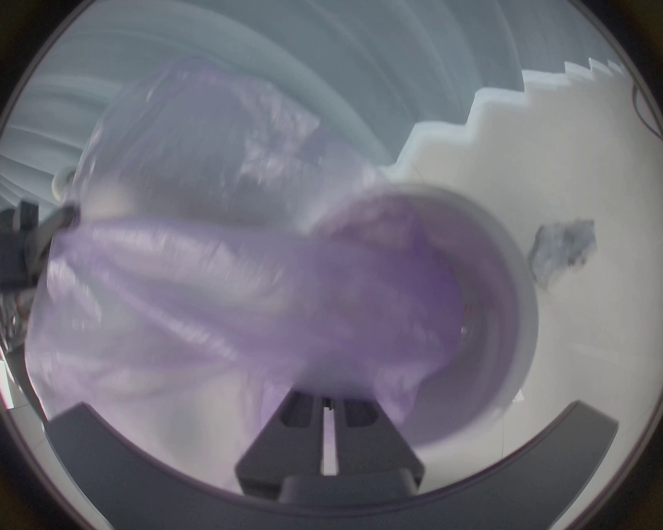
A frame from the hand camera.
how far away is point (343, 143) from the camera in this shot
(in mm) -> 408 millimeters
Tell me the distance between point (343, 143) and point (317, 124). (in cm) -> 8.6 centimeters
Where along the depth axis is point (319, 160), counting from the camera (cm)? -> 39.9 centimeters
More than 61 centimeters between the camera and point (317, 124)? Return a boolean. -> false
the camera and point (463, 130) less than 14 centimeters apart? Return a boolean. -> false
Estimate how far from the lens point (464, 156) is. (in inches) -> 11.5 inches
